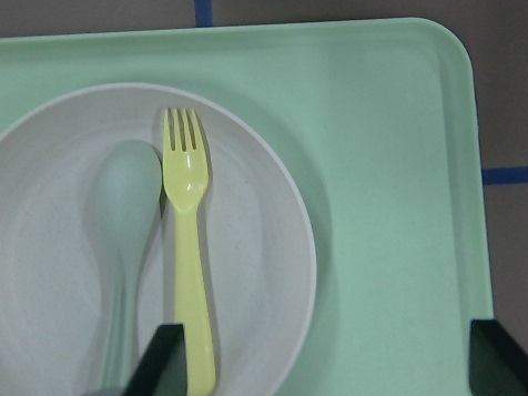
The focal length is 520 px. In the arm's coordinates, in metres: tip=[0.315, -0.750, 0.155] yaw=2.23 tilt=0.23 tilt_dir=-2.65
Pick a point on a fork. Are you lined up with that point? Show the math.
Fork: at (192, 273)
Spot straight below the gripper: (302, 286)
Offset right in the image ≈ -0.061 m
Offset up in the image ≈ 0.007 m
Image right, in the arm's axes = (cos(yaw), sin(yaw)) = (cos(2.23), sin(2.23)) = (-0.612, 0.790)
Image up, in the arm's axes = (-sin(yaw), cos(yaw)) = (-0.790, -0.612)
Move = offset right × image right + offset up × image up = -0.061 × (-0.612, 0.790) + 0.007 × (-0.790, -0.612) = (0.032, -0.052) m
New position = tip + move = (0.315, -0.750) + (0.032, -0.052) = (0.347, -0.802) m
Length of the move = √(0.032² + (-0.052)²) = 0.061 m
Lined up (within 0.02 m)? 0.061 ≥ 0.02, so no
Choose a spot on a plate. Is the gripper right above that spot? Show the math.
Plate: at (263, 252)
Spot straight below the gripper: (302, 286)
Offset right in the image ≈ -0.021 m
Offset up in the image ≈ 0.017 m
Image right, in the arm's axes = (cos(yaw), sin(yaw)) = (cos(2.23), sin(2.23)) = (-0.612, 0.790)
Image up, in the arm's axes = (-sin(yaw), cos(yaw)) = (-0.790, -0.612)
Move = offset right × image right + offset up × image up = -0.021 × (-0.612, 0.790) + 0.017 × (-0.790, -0.612) = (-0.001, -0.027) m
New position = tip + move = (0.315, -0.750) + (-0.001, -0.027) = (0.314, -0.777) m
Length of the move = √((-0.001)² + (-0.027)²) = 0.027 m
Lined up (within 0.02 m)? 0.027 ≥ 0.02, so no
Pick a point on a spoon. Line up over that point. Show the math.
Spoon: at (123, 219)
Spot straight below the gripper: (302, 286)
Offset right in the image ≈ -0.097 m
Offset up in the image ≈ 0.038 m
Image right, in the arm's axes = (cos(yaw), sin(yaw)) = (cos(2.23), sin(2.23)) = (-0.612, 0.790)
Image up, in the arm's axes = (-sin(yaw), cos(yaw)) = (-0.790, -0.612)
Move = offset right × image right + offset up × image up = -0.097 × (-0.612, 0.790) + 0.038 × (-0.790, -0.612) = (0.029, -0.100) m
New position = tip + move = (0.315, -0.750) + (0.029, -0.100) = (0.344, -0.850) m
Length of the move = √(0.029² + (-0.100)²) = 0.104 m
Lined up already (within 0.02 m)? 0.104 ≥ 0.02, so no
